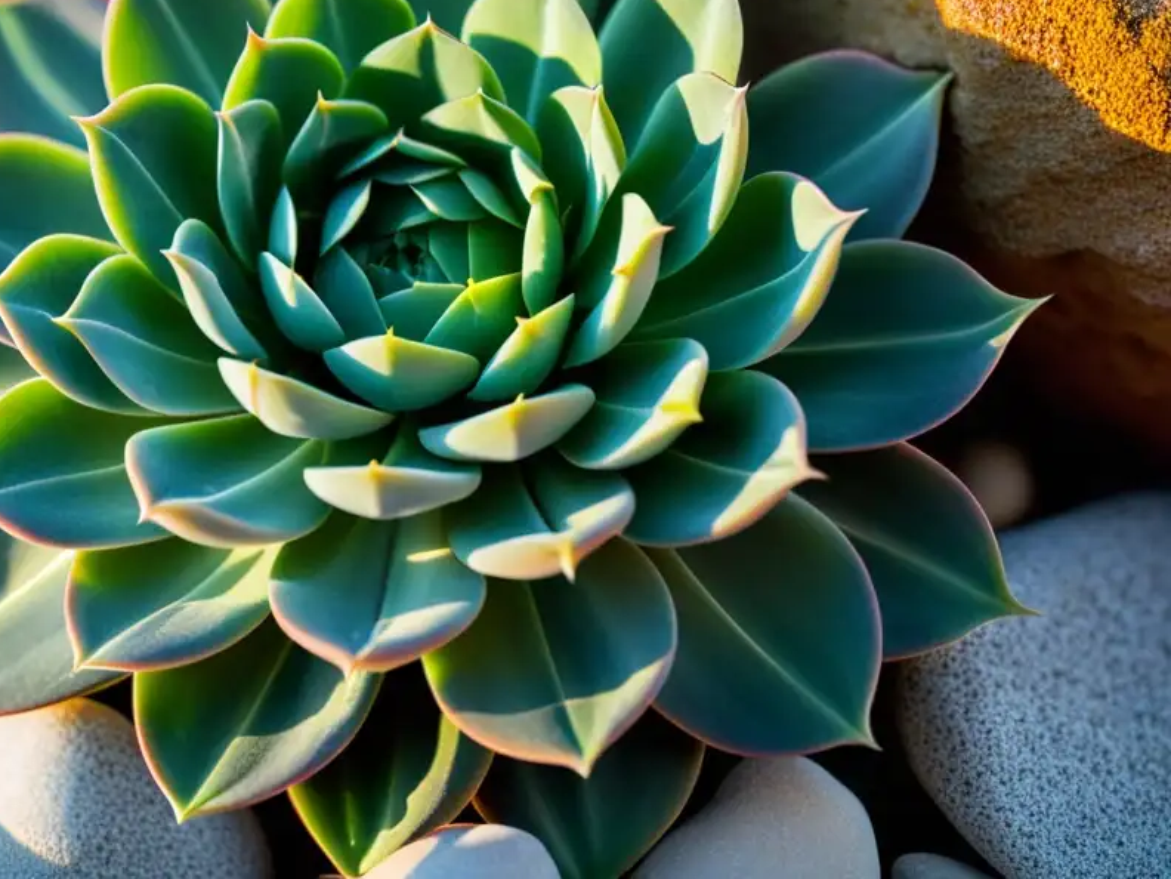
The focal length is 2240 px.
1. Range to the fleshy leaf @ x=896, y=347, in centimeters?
24.4 cm
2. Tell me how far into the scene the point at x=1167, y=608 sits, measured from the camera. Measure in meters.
0.263 m
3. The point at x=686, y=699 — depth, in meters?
0.235 m
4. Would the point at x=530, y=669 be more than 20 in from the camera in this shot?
no
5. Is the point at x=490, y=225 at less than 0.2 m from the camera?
no
